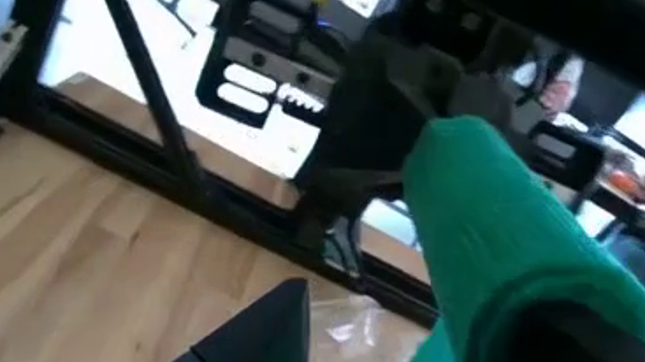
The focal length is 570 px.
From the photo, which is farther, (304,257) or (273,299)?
(304,257)

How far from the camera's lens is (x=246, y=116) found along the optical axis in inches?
9.99

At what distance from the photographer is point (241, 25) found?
23.7cm

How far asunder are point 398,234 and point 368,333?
268 mm

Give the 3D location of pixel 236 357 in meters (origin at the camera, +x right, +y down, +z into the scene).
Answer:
(-0.011, 0.023, 0.072)

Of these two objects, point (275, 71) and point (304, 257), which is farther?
point (304, 257)

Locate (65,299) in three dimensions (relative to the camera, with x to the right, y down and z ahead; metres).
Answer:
(-0.215, 0.100, 0.485)

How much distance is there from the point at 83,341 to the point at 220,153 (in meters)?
0.385

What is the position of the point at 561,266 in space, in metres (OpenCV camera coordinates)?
(0.038, 0.013, 0.087)

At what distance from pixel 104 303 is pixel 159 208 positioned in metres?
0.165

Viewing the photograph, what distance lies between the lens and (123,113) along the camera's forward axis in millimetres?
759

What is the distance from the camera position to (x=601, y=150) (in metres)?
0.247

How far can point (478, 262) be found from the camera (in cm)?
9.8

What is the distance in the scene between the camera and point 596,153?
24.8 cm

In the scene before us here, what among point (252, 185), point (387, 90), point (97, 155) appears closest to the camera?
point (387, 90)

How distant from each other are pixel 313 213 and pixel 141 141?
226 mm

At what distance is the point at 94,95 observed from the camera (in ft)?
2.461

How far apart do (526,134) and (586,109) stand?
3.399 metres

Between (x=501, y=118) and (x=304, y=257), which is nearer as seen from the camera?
(x=501, y=118)

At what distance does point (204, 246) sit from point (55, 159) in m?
0.185

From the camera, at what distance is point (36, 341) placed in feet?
1.438

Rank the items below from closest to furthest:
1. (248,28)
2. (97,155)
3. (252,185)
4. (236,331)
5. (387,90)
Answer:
(236,331)
(387,90)
(248,28)
(97,155)
(252,185)

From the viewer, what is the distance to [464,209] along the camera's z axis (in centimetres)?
11.4
